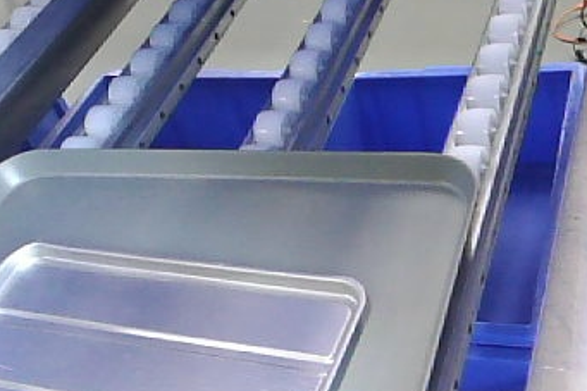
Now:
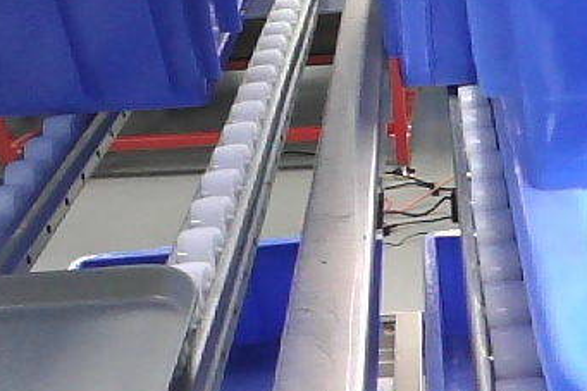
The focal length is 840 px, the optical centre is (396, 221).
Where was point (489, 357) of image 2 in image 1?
out of view
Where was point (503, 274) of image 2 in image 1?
out of view
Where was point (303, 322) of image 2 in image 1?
[573, 231]
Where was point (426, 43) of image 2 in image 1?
out of view
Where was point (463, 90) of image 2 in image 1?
out of view
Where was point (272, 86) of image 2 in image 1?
out of view
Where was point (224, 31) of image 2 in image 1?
out of view
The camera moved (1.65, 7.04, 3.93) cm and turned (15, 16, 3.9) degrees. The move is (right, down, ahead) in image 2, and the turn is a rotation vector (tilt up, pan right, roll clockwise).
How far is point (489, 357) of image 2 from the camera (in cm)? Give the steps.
Same point in image 1: out of view, so can't triangulate
Depth by eye: about 41.6 cm
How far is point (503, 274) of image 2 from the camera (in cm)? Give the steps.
Same point in image 1: out of view, so can't triangulate
Depth by eye: about 46.2 cm
